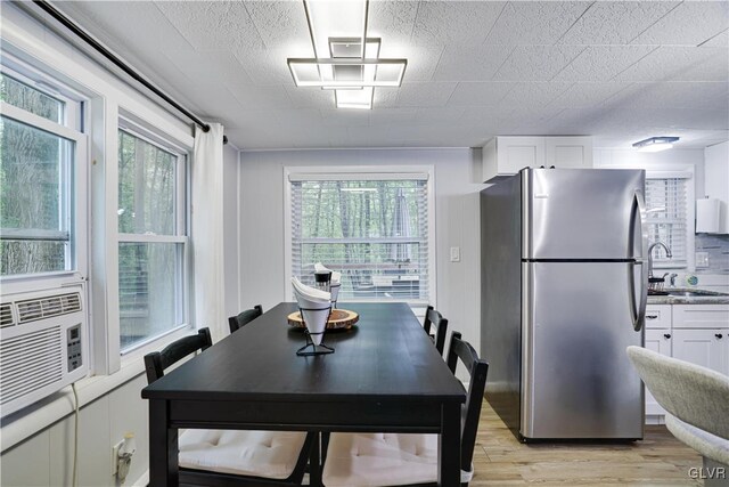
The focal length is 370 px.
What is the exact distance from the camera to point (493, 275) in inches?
120

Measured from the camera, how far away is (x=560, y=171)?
239 cm

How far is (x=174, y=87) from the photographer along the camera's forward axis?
206 centimetres

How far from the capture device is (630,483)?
6.78 feet

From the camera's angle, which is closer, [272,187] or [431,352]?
[431,352]

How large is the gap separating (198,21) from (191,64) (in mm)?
394

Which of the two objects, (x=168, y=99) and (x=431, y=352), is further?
(x=168, y=99)

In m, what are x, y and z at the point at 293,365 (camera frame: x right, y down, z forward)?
(-0.23, 0.39, 1.20)

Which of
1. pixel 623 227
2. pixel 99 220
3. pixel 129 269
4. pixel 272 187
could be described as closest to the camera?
pixel 99 220

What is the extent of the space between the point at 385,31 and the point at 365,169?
191 cm

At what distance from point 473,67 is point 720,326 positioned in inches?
104

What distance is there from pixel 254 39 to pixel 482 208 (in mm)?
2415

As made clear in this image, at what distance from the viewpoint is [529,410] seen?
7.95 ft

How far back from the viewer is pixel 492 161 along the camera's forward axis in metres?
3.12

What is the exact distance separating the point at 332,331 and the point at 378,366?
1.73 ft

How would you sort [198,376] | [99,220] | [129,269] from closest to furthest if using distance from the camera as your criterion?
[198,376]
[99,220]
[129,269]

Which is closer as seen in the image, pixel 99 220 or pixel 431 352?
pixel 431 352

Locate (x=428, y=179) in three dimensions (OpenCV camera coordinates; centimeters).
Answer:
(60, -59, 344)

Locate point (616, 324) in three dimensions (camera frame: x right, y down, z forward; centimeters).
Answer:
(164, 53, 240)

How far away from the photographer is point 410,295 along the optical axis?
3.49 metres

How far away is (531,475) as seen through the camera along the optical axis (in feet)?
7.00

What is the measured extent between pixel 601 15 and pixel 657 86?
0.97 m

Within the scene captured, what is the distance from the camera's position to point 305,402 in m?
0.98
